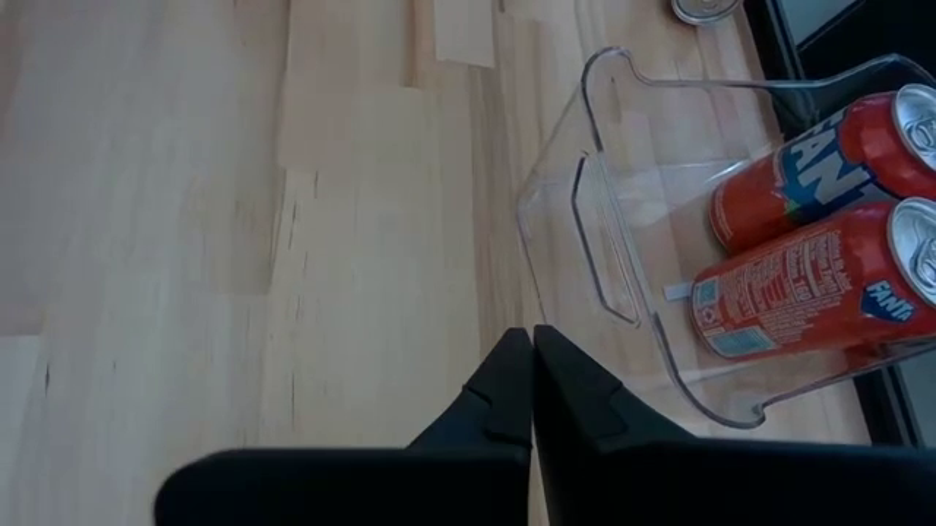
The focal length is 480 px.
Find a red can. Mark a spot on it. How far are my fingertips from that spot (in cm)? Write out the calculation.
Where the fingertips would meet: pixel (519, 346), depth ≈ 10.9 cm
Red can: pixel (829, 290), depth ≈ 21.6 cm
Forward = object depth - fingertip depth = 21.6 - 10.9 = 10.7 cm
Right of the fingertips ≈ 15.4 cm
Down from the fingertips ≈ -0.7 cm
Distance = √(forward² + right² + down²) = √(10.7² + 15.4² + (-0.7)²) = 18.8 cm
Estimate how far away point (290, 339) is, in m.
0.24
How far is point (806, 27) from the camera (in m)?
1.63
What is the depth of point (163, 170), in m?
0.25
